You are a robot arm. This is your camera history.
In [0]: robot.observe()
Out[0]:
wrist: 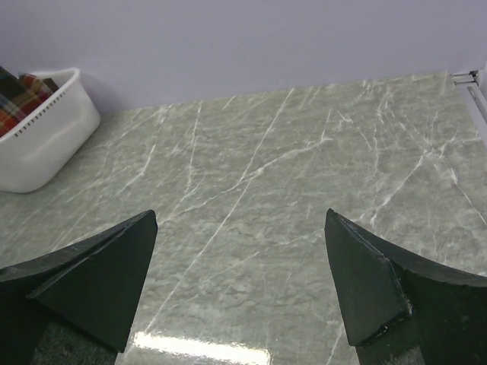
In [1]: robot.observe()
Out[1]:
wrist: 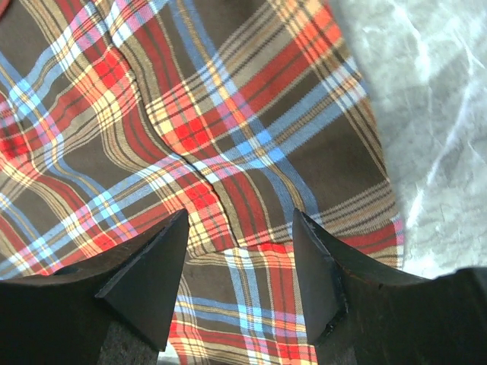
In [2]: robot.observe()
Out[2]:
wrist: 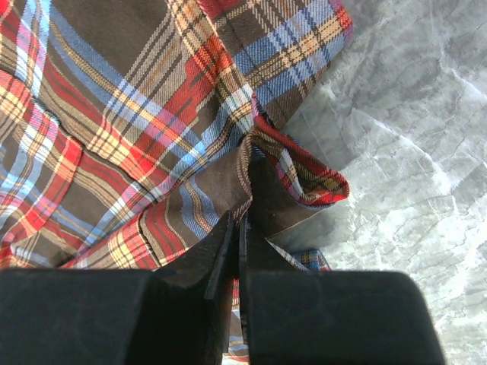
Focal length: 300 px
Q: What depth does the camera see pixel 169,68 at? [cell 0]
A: 74.2 cm.
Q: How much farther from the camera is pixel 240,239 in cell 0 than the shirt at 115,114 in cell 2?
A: 30.1 cm.
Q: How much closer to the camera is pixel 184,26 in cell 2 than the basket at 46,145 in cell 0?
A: 54.5 cm.
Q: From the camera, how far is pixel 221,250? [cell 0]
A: 46.2 cm.
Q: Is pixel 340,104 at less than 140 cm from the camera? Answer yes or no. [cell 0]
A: Yes.
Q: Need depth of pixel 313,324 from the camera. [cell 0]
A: 36.0 cm.
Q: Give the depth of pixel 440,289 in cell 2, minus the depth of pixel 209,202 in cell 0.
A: -34.9 cm.
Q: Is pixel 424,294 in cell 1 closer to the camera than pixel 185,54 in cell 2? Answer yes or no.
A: Yes.
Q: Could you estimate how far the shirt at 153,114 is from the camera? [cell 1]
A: 19.9 cm.
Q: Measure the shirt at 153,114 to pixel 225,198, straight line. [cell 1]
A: 7.4 cm.
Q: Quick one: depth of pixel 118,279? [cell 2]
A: 3.3 cm.
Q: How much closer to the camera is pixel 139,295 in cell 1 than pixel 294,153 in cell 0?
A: 48.0 cm.
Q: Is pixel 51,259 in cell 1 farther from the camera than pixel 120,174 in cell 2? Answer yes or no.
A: Yes.
